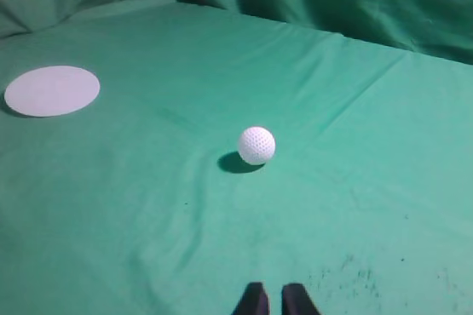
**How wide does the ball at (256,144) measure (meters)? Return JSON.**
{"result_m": 0.039}

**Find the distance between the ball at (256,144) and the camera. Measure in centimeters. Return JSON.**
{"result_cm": 42.7}

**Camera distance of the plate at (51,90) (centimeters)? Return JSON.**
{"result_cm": 56.7}

